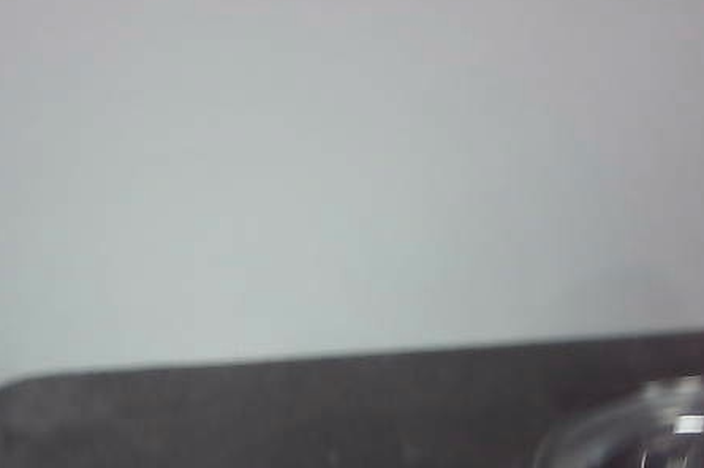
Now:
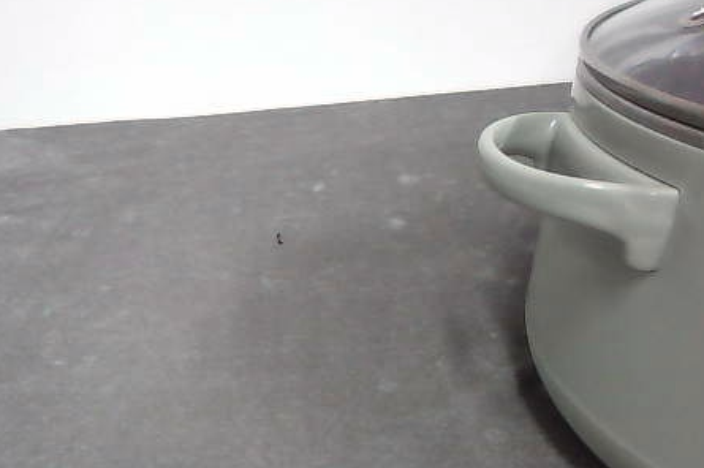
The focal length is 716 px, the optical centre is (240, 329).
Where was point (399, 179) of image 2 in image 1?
[405, 454]
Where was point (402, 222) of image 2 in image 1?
out of view
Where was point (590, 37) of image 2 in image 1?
[540, 463]
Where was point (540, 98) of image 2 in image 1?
[525, 359]
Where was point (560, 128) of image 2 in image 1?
out of view
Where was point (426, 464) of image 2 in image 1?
out of view
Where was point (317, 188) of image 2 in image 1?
[332, 461]
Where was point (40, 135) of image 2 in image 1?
[88, 379]
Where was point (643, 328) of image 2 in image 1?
out of view
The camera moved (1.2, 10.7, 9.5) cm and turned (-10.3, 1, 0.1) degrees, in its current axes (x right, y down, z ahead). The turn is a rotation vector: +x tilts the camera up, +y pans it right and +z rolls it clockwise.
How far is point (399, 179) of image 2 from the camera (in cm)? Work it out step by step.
Same point in image 1: (405, 454)
Lens distortion: small
With the camera's turn undone = (405, 454) rotated by (10.3, -1, -0.1) degrees = (390, 324)
Shift in y = 324 - 179 = 145 px
Pixels from centre = 324 - 329 = -5 px
Depth = (focal length × move down - pixels from centre × move ahead) / shift = (716 × 10.7 - (-5) × 9.5) / 145 = (7661.2 - (-47.5)) / 145 = 7708.7 / 145 = 53.2 cm
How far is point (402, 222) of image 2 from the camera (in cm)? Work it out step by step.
Same point in image 1: out of view, so can't triangulate
Depth by eye ≈ 47.7 cm
